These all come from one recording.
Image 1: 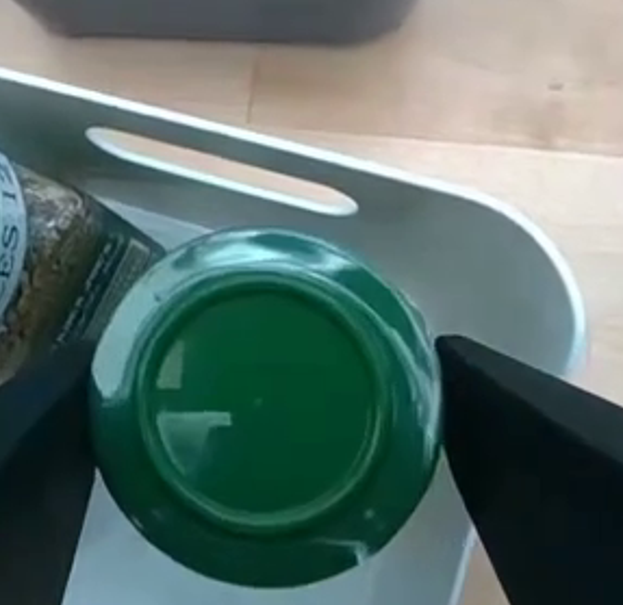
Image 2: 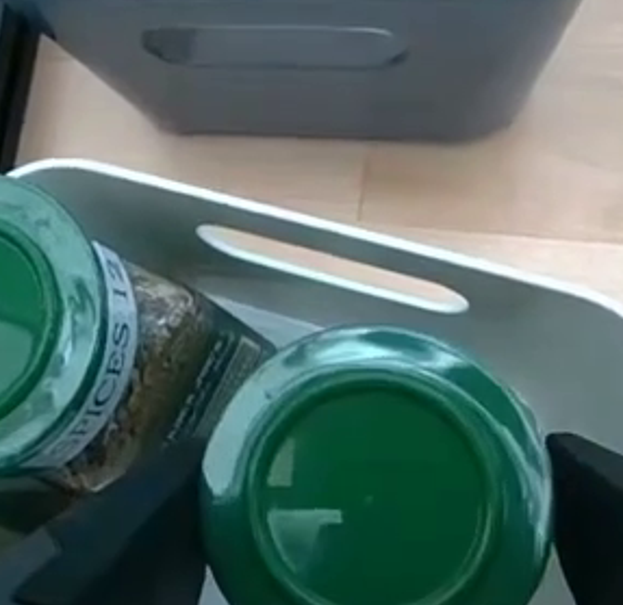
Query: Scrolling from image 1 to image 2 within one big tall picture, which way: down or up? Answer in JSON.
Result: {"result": "up"}
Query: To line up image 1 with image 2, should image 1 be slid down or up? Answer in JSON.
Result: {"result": "down"}
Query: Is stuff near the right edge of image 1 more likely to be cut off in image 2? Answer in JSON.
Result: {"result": "yes"}
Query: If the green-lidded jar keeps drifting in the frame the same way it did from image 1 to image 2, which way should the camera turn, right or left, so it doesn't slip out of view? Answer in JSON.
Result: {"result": "right"}
